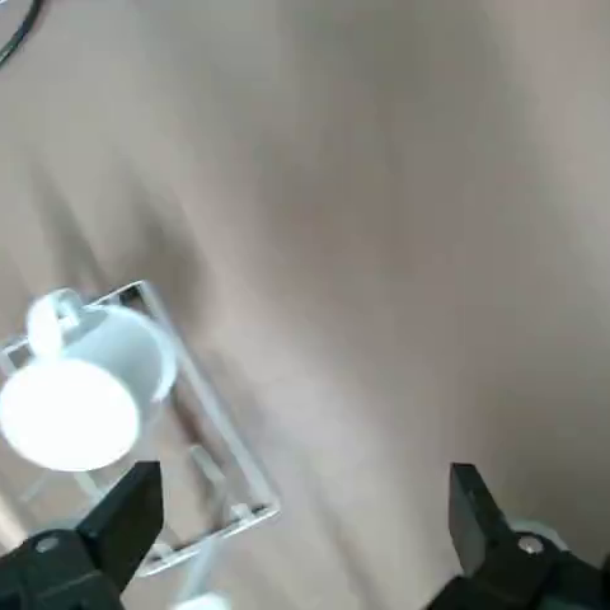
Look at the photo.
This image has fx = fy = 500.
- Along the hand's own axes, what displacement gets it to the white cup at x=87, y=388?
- left 12 cm / up 0 cm / forward 9 cm
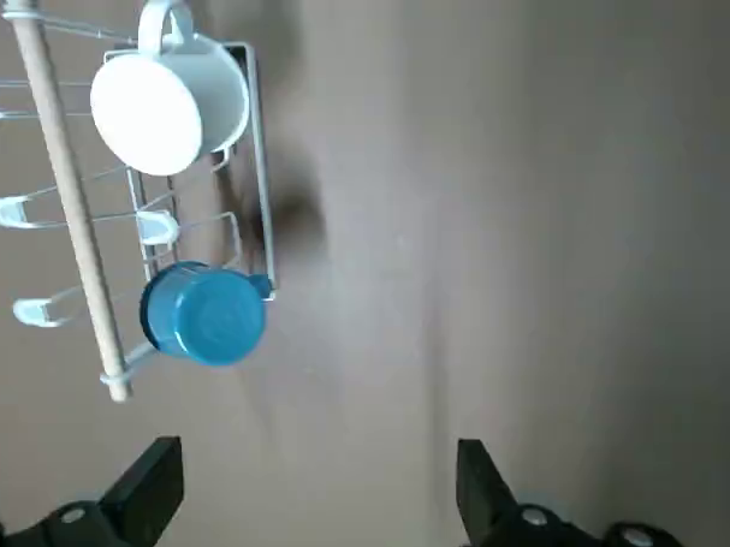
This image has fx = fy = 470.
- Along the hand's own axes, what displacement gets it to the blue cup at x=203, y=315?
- left 9 cm / up 2 cm / forward 14 cm
